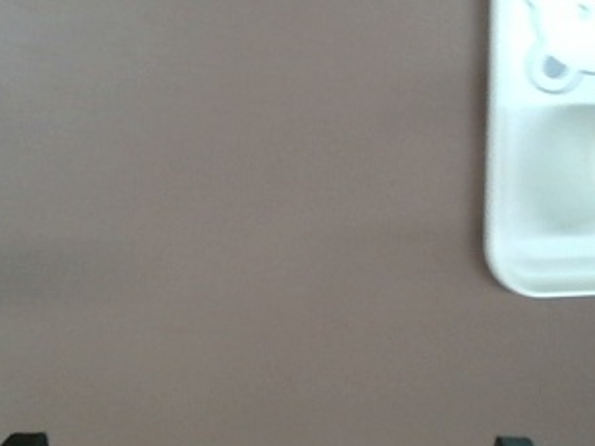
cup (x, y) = cup not visible
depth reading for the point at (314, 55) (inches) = 16.3
